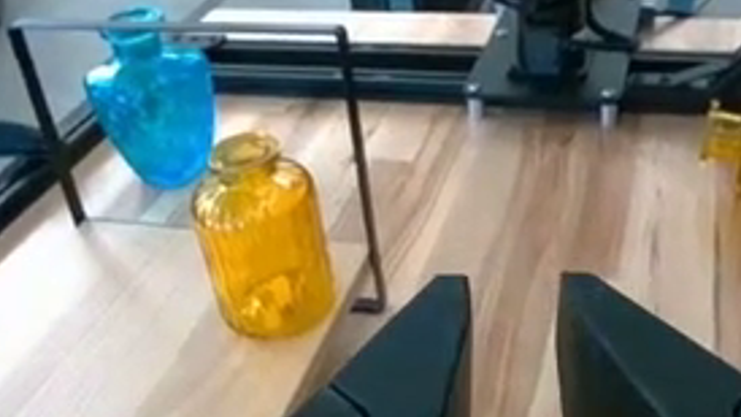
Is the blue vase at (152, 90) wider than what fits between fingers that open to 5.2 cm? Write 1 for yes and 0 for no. 1
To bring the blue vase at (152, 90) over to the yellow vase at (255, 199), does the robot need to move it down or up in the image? down
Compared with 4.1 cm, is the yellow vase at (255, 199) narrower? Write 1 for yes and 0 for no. 0
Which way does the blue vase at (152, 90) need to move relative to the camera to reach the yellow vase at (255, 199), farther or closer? closer
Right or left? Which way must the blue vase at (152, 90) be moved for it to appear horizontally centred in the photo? right
